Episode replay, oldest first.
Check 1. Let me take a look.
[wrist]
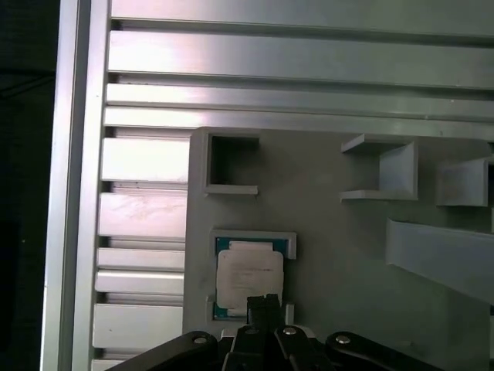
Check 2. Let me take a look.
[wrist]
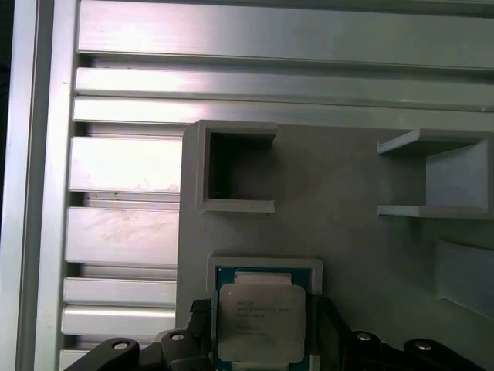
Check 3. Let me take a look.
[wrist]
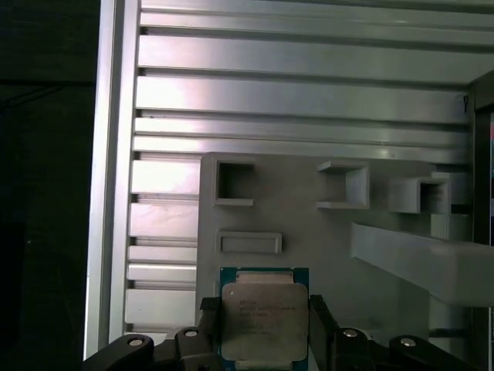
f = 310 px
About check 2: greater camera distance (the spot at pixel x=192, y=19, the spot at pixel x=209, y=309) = spot at pixel x=192, y=19
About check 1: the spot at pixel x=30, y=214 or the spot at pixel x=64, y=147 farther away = spot at pixel x=30, y=214
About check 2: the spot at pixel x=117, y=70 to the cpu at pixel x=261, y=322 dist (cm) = 15.8
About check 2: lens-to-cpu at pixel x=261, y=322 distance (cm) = 14.6
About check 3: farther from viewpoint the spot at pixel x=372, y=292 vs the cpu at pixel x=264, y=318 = spot at pixel x=372, y=292
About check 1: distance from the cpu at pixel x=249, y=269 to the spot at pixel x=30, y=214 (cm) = 115.3
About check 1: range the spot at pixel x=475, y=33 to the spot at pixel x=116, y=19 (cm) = 26.9
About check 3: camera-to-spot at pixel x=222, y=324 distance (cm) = 15.0
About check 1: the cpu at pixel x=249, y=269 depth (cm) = 19.9
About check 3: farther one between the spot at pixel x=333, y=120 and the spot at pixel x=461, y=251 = spot at pixel x=333, y=120
